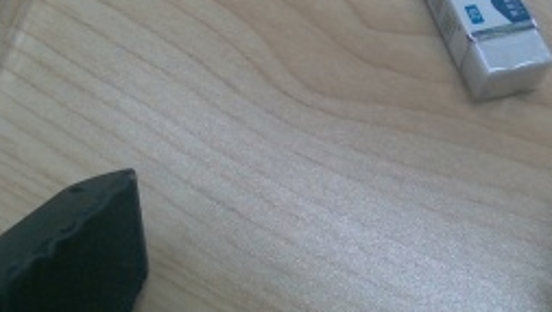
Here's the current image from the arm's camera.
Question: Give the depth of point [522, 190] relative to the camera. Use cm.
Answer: 9.9 cm.

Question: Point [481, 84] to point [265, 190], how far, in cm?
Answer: 5.5 cm.

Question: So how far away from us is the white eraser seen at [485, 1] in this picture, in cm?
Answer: 10.9 cm.

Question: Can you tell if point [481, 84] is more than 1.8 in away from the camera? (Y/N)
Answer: Y.

